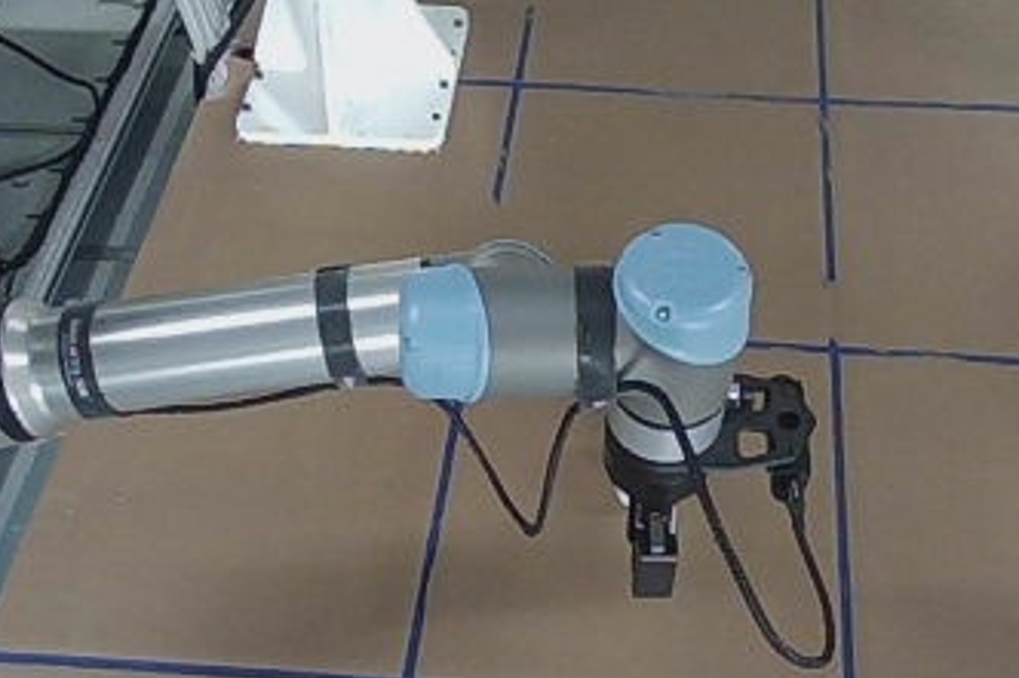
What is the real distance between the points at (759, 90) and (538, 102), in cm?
28.9
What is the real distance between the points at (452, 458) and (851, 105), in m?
0.711
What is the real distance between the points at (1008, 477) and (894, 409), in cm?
13.2
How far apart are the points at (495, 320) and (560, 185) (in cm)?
79.6
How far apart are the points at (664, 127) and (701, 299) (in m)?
0.886
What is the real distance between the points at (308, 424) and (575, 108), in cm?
54.9
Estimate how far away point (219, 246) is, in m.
1.318
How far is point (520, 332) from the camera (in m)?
0.612
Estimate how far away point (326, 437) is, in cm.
117.4
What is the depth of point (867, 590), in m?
1.078
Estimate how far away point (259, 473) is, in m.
1.149
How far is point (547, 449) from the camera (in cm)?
115.9
